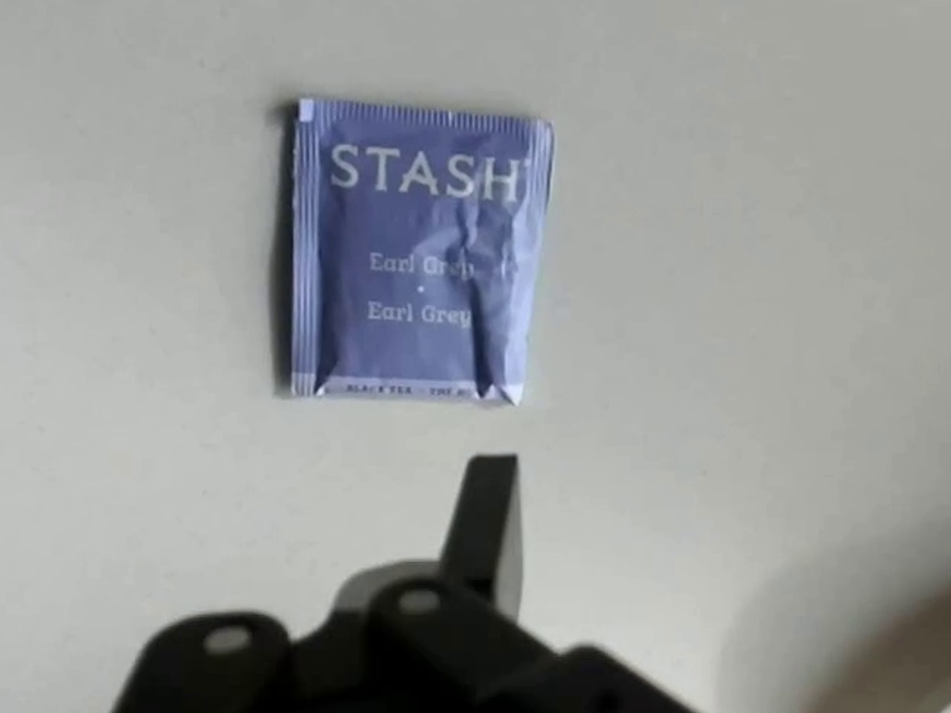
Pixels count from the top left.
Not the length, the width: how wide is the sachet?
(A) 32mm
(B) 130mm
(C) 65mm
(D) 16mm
C

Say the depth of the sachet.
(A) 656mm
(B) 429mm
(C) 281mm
C

